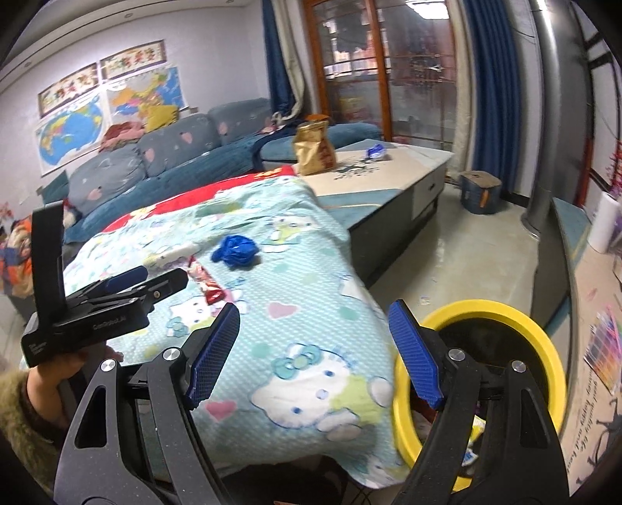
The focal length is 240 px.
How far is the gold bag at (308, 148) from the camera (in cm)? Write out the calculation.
Real size ≈ 18.1 cm
Edge pixels: (294, 151), (331, 144)
Size in the image = √((331 − 294)² + (151 − 144)²) = 38 px
Distance = focal length × real size ÷ size in the image = 240 × 18.1 ÷ 38 = 114.3 cm
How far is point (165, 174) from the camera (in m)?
1.930
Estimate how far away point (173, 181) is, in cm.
179.8
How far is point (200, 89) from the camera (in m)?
2.401
